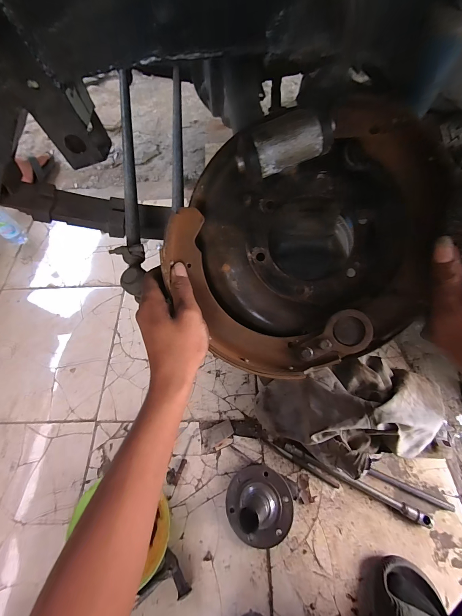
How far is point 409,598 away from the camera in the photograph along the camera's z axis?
0.447 m

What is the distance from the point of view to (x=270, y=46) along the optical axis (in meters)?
0.298

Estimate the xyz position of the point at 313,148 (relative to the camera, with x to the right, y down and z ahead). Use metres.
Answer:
(0.079, -0.151, 0.259)

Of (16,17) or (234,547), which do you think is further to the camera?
(234,547)

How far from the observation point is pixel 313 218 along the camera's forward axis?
299mm

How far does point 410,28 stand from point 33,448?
0.976 meters

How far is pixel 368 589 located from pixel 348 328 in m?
0.535

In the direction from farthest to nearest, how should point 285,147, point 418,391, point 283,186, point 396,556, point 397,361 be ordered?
point 397,361 > point 418,391 > point 396,556 > point 283,186 > point 285,147

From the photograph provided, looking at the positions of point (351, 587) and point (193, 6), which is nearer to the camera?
point (193, 6)

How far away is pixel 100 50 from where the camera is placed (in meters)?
0.287

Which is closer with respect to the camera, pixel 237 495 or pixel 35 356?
pixel 237 495

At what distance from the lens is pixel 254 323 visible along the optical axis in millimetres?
308

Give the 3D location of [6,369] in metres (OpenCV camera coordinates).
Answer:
(-0.621, 0.171, 0.754)

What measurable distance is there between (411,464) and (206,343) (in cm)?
59.4

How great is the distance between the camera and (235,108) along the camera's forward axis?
2.183 feet

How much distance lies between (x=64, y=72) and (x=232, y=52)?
18.3 centimetres

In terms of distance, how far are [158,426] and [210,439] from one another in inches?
17.68

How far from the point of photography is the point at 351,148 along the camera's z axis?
27.1 cm

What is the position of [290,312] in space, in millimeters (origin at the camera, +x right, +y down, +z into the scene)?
(66, 5, 302)

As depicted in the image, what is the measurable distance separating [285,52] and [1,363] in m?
0.944

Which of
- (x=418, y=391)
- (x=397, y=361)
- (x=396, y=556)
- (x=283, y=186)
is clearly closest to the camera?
(x=283, y=186)

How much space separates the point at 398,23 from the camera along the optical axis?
28.9 centimetres

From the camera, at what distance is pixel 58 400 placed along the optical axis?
713 mm
